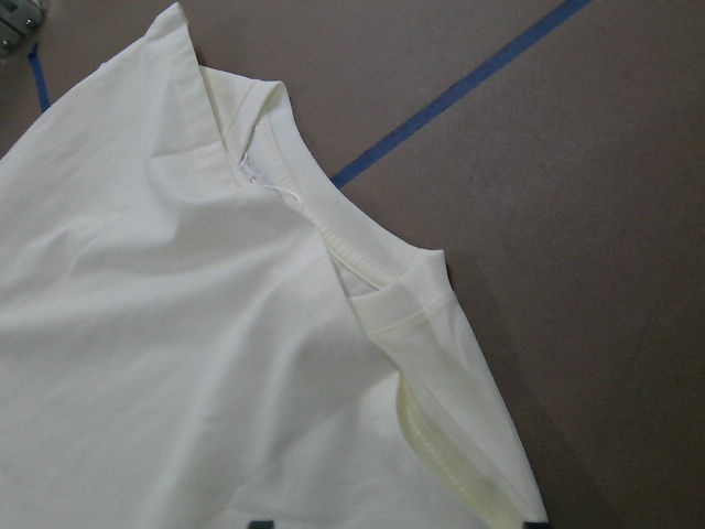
closest between the surface at (38, 409) and the surface at (412, 351) ... The surface at (412, 351).
the surface at (87, 106) distance to camera ... 391 mm.
greater camera distance (the surface at (132, 213), the surface at (394, 107)) ... The surface at (132, 213).
measured depth of the surface at (358, 212) ... 279 mm.
the surface at (546, 21) depth ... 272 mm.
